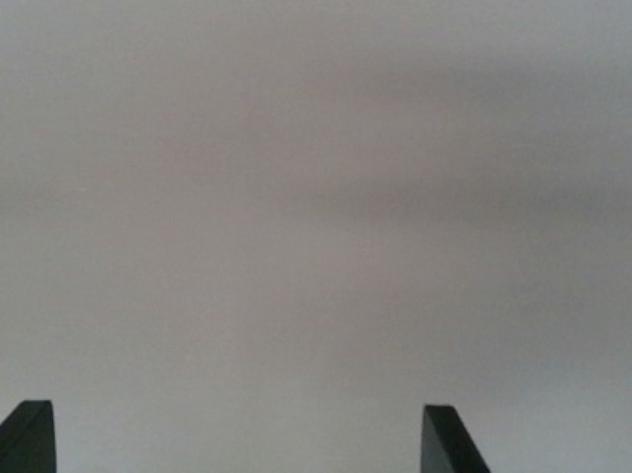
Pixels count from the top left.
The distance between the camera and point (307, 44) comes out to 19 in.
The distance between the camera and point (529, 238) comes out to 22 in.
The distance between the camera and point (461, 44) comes out to 19 in.
The distance between the camera and point (466, 341) comes out to 24 in.
The distance between the camera and point (616, 197) comes out to 22 in.
The distance between the camera and point (404, 15) comes out to 19 in.
